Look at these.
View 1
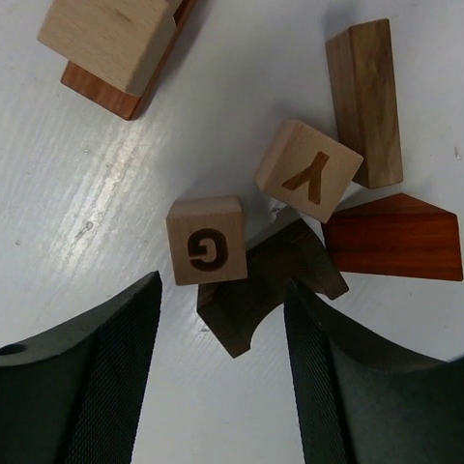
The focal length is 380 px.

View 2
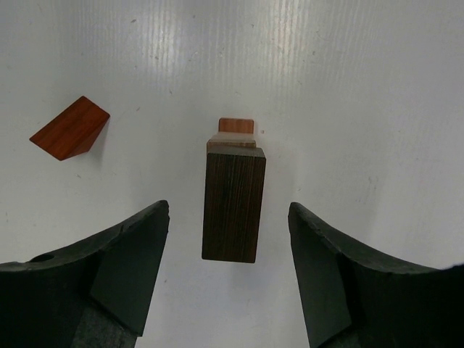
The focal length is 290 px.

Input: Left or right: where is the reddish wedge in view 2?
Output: Left.
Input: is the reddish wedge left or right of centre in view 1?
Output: Right.
